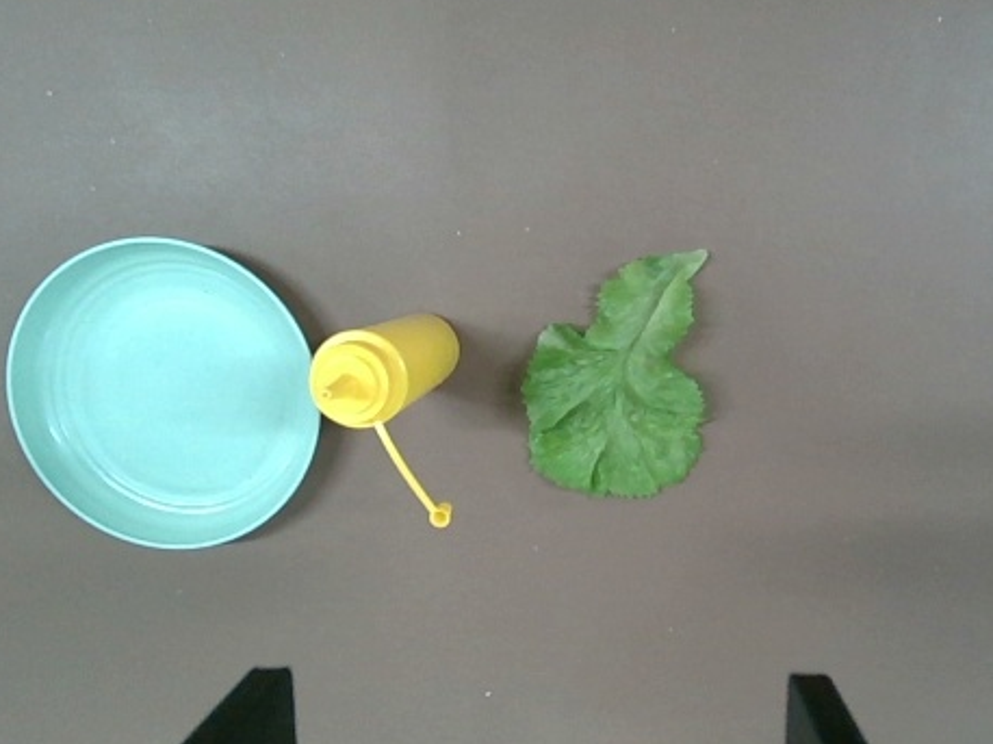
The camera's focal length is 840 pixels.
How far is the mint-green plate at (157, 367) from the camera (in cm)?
53.7
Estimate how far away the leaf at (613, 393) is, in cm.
54.2
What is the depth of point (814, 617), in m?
0.563
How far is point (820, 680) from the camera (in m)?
0.140
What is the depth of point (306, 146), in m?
0.518
